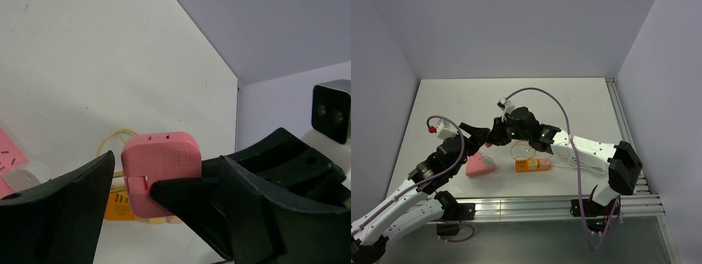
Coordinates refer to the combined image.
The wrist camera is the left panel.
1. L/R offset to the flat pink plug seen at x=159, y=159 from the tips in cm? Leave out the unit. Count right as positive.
-0.5
